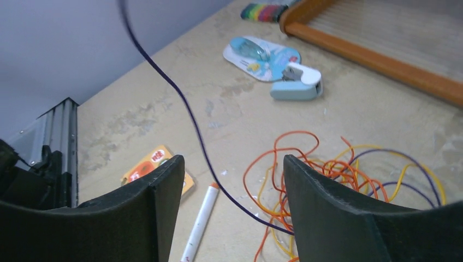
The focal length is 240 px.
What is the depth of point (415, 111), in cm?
25.9
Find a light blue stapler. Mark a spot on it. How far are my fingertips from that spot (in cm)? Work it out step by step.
Where the fingertips would meet: at (233, 159), depth ~ 15.0 cm
Light blue stapler: at (300, 87), depth ~ 30.9 cm
Ahead = object depth - fingertip depth = 30.9 - 15.0 = 15.9 cm
Right of the fingertips ~ 8.5 cm
Down from the fingertips ~ -7.7 cm
Straight-line distance = sqrt(ahead**2 + right**2 + down**2) = sqrt(15.9**2 + 8.5**2 + (-7.7)**2) = 19.6 cm
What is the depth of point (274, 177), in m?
0.28
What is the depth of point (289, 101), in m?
0.33
